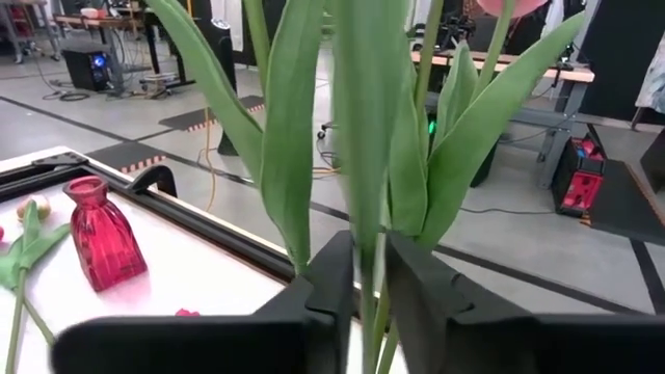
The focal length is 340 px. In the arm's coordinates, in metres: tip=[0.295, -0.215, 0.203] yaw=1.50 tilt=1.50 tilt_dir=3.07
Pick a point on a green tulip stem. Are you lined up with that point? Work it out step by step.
Green tulip stem: at (366, 255)
Spot straight below the gripper: (369, 245)
Error right in the picture ≈ 0.000 m
Error up in the picture ≈ 0.002 m
Picture right, in the arm's axes = (cos(yaw), sin(yaw)) = (cos(1.50), sin(1.50)) = (0.071, 0.997)
Picture up, in the arm's axes = (-sin(yaw), cos(yaw)) = (-0.997, 0.071)
Move = error right * picture right + error up * picture up = 0.000 * (0.071, 0.997) + 0.002 * (-0.997, 0.071) = (-0.002, 0.000) m
Goal = tip + move = (0.295, -0.215) + (-0.002, 0.000) = (0.293, -0.215) m
Length of the move = sqrt((-0.002)^2 + 0.000^2) = 0.002 m
Lined up (within 0.02 m)? 0.002 < 0.02, so yes
